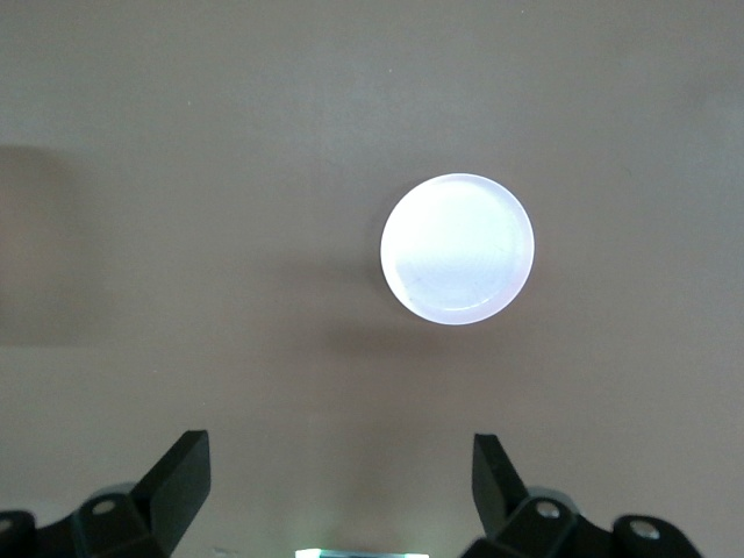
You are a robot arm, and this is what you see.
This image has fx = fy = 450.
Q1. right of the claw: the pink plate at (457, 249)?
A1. Yes

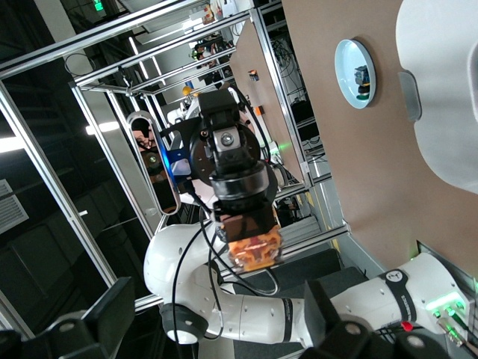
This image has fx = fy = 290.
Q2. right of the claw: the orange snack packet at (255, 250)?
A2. Yes

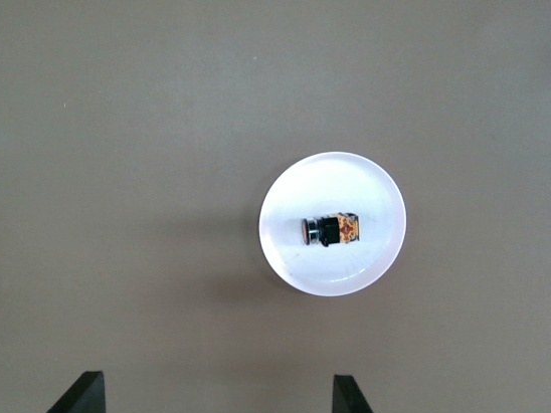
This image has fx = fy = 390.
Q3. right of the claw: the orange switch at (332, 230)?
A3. Yes

